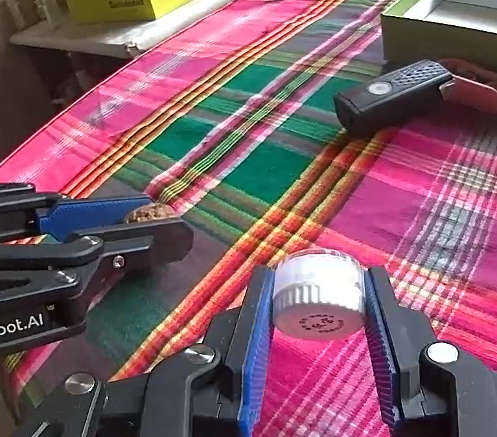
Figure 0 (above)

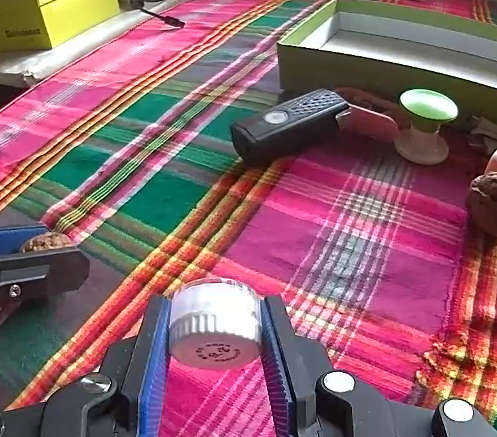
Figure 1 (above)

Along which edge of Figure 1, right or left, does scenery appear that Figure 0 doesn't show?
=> right
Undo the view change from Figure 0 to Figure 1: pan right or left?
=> left
